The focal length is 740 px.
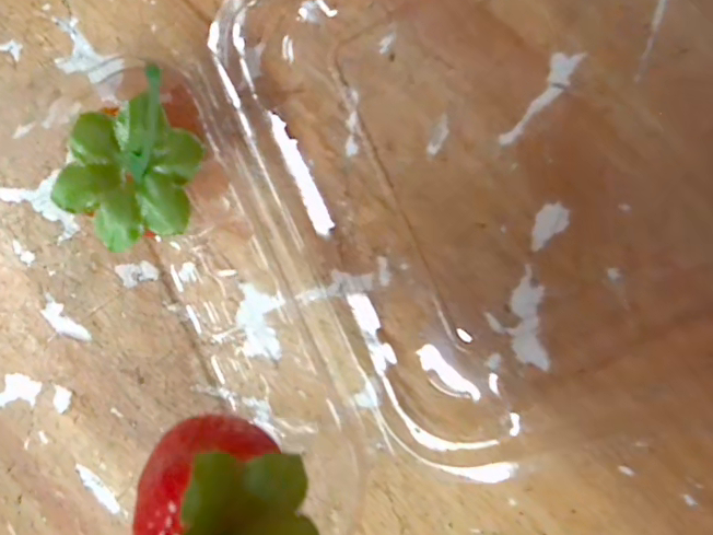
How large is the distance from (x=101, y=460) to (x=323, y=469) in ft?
0.175

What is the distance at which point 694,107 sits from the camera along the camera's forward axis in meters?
0.157

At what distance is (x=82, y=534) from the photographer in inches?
7.07

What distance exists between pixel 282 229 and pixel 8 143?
0.067 meters

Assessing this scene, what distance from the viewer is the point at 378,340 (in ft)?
0.550

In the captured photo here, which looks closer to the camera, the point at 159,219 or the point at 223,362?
the point at 159,219

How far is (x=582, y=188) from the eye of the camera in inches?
6.32

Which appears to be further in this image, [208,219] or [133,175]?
[208,219]

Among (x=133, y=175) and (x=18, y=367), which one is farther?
(x=18, y=367)

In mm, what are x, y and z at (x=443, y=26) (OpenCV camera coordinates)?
(16, -45, 153)

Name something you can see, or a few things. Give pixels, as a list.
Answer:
- bright red strawberry (163,488)

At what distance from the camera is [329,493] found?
17.6 cm

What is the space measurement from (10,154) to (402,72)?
90 mm

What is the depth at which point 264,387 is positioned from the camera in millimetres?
170

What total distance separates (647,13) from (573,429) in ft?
0.259

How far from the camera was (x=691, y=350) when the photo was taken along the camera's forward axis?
0.168 m

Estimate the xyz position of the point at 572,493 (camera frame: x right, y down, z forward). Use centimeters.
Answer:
(4.2, 4.3, 17.5)

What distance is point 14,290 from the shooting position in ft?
0.542
